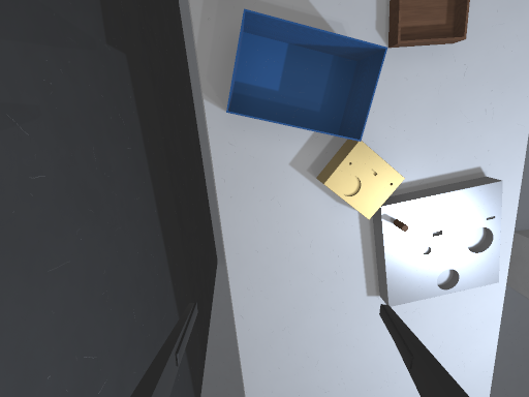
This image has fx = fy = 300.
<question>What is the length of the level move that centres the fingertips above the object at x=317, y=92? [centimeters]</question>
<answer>14.5</answer>
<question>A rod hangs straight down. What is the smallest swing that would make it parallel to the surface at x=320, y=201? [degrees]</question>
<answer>90</answer>
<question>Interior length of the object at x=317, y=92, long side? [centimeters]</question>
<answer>17.6</answer>
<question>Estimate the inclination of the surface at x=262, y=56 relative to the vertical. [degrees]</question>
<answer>90</answer>
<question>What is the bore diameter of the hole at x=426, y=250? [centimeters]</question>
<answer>1.6</answer>
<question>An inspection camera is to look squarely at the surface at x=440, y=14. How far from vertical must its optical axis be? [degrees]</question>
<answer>0</answer>
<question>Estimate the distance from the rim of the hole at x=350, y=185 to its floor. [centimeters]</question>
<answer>0.4</answer>
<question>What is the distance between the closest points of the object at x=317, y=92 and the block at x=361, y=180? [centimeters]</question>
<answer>1.5</answer>
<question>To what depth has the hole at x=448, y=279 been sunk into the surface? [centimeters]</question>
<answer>1.5</answer>
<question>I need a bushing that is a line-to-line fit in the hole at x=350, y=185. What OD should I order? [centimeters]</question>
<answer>3.4</answer>
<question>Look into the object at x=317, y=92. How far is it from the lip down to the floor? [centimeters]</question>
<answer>9.0</answer>
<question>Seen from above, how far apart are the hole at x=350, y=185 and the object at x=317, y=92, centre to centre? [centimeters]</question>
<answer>17.0</answer>
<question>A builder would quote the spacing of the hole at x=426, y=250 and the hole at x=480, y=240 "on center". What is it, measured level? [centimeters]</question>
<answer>9.7</answer>
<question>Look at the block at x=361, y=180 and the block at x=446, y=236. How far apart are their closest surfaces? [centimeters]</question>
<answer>0.6</answer>
